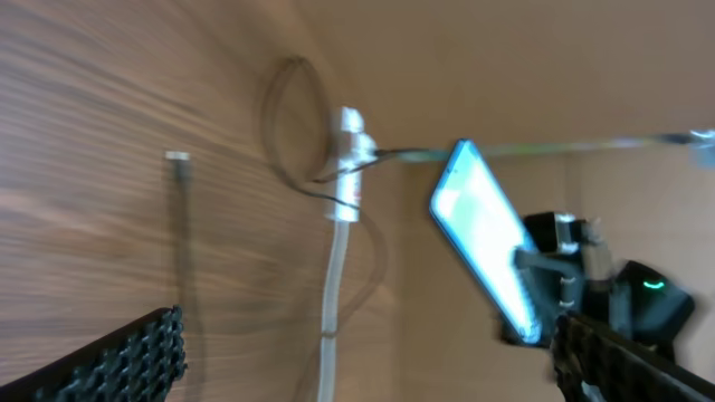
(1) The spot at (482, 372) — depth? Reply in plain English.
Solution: About 88cm.
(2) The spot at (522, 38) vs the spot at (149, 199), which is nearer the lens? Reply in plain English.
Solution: Going with the spot at (149, 199).
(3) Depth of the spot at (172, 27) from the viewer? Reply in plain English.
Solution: I'd say 32cm.
